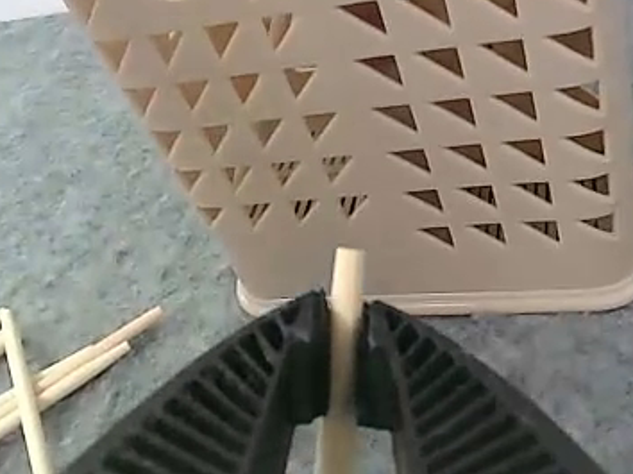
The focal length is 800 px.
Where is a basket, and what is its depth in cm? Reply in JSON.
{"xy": [399, 92], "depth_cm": 20.4}
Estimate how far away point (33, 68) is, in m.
0.472
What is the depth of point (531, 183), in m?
0.222
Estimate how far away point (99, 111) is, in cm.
41.5
